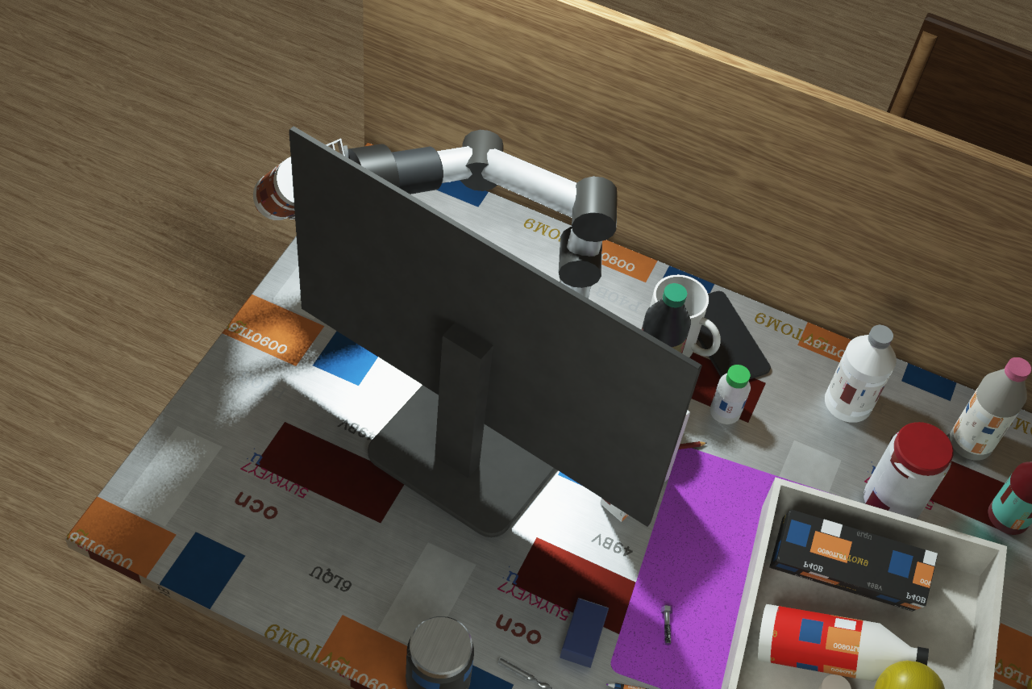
the phone at pixel (x=731, y=339) compared to the jar at pixel (x=439, y=655), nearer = the jar
far object point (x=8, y=256) vs the monitor at pixel (x=483, y=353) = point (x=8, y=256)
point (x=930, y=579) compared to point (x=389, y=140), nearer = point (x=930, y=579)
